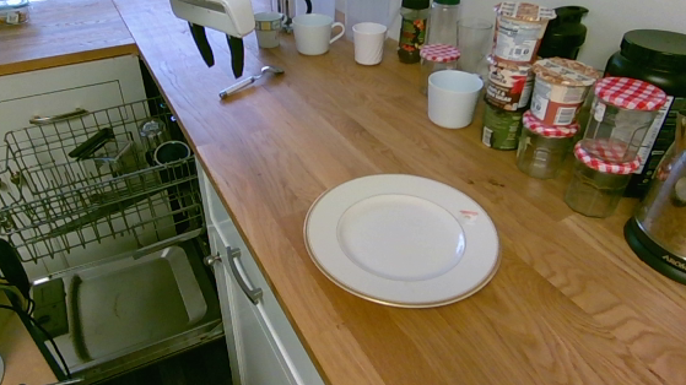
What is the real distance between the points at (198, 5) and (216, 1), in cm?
5.9
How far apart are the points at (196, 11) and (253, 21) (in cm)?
12.4
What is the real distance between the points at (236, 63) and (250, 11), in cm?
11.4
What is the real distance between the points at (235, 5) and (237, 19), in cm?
2.2
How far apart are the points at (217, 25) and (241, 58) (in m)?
0.08
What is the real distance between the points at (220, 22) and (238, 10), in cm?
6.0
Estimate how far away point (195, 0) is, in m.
0.87
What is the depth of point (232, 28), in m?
0.83
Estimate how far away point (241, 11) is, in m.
0.81
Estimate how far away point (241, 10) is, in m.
0.81
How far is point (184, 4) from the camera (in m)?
0.90
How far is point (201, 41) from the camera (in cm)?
94.1
